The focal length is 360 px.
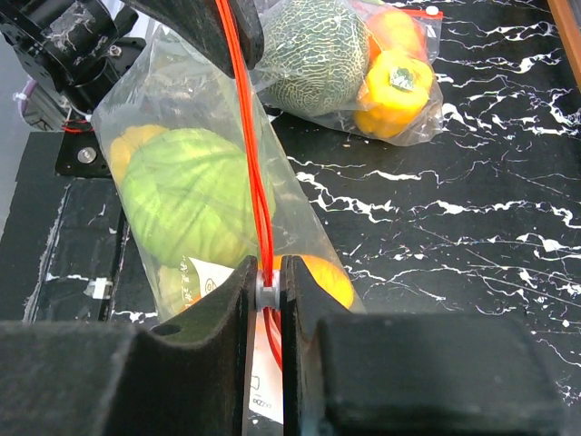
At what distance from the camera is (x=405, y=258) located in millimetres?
367

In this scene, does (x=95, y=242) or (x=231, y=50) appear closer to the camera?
(x=231, y=50)

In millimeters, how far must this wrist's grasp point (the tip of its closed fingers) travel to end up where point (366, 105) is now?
251

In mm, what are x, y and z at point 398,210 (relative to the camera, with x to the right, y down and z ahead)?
(115, -12, 385)

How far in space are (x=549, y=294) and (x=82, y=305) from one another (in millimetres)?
466

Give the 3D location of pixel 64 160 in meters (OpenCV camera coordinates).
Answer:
(-0.253, -0.068, 0.395)

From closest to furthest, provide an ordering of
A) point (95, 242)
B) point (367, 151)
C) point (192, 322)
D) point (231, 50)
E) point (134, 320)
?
point (192, 322) → point (231, 50) → point (134, 320) → point (95, 242) → point (367, 151)

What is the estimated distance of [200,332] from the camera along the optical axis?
7.0 cm

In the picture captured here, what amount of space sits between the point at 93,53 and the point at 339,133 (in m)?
0.261

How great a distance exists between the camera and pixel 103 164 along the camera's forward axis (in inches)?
15.43

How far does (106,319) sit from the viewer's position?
0.342 m

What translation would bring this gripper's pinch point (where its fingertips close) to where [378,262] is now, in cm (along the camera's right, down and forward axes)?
(9.7, 2.6, 21.5)

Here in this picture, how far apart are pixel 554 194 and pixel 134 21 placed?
505 mm

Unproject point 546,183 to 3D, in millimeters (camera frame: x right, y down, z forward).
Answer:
(288, -43, 399)

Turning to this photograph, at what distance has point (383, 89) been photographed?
0.341m

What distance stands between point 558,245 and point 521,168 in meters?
0.094

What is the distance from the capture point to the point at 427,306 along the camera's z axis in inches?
13.78

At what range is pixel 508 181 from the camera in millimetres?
399

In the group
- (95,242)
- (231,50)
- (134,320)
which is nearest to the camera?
(231,50)

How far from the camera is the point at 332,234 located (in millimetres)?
374

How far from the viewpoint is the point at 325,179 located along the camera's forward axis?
39.6cm

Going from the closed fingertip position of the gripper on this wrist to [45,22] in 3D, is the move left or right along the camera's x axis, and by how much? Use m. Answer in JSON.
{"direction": "left", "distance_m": 0.195}

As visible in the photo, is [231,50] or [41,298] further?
[41,298]

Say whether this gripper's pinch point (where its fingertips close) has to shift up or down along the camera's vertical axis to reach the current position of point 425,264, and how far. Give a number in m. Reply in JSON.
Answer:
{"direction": "down", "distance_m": 0.028}

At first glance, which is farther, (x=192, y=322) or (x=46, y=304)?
(x=46, y=304)

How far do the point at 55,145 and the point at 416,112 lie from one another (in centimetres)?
39.5

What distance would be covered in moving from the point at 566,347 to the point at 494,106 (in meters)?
0.279
